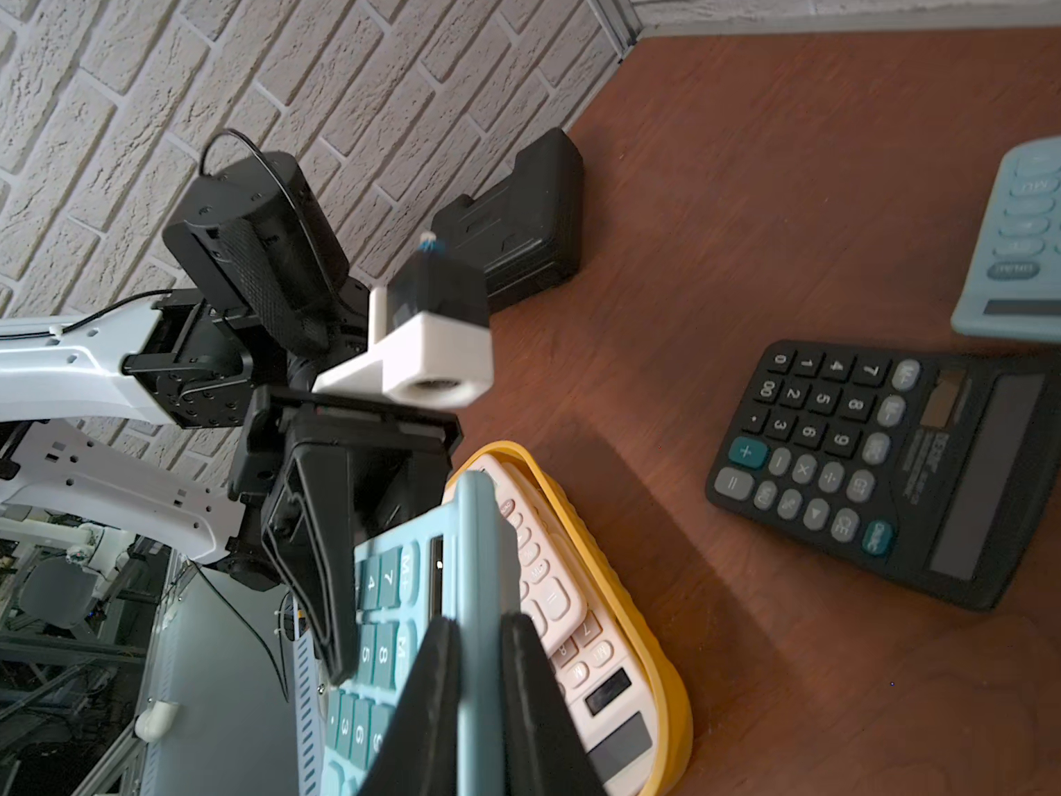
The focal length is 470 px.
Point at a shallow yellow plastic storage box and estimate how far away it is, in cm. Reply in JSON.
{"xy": [665, 683], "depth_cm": 24.6}
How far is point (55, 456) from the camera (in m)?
0.410
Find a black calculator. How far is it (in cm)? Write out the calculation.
Position in the image: (892, 454)
Endpoints: (849, 561), (928, 354)
Apparent size = sqrt((928 - 849)^2 + (561 - 354)^2) = 222 px
Real size: about 11.4 cm
Distance from the camera = focal length * real size / apparent size = 470 * 11.4 / 222 = 24.1 cm
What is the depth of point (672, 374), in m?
0.386
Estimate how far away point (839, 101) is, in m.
0.388
